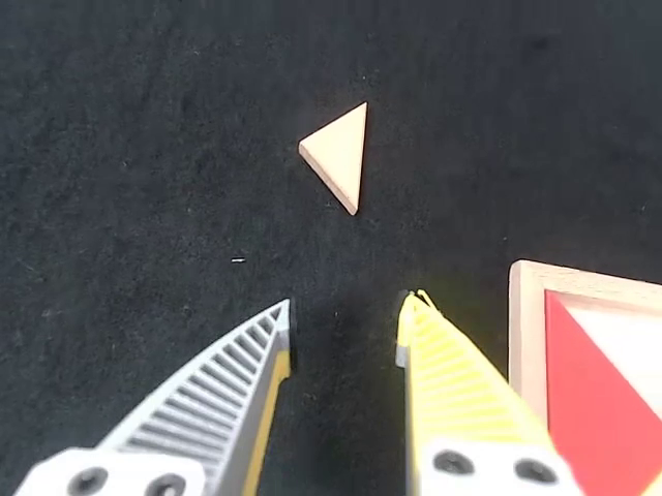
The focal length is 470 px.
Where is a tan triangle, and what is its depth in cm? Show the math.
Pixel: (337, 155)
Edges: (299, 153), (362, 159)
Size in pixels = sqrt((362 - 299)^2 + (159 - 153)^2) = 63 px
True size: about 2.5 cm
Depth = focal length * true size / size in pixels = 470 * 2.5 / 63 = 18.7 cm
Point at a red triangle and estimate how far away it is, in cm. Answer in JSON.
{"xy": [599, 372], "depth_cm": 16.8}
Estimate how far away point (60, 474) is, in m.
0.071
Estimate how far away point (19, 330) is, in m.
0.154
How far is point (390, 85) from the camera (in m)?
0.205
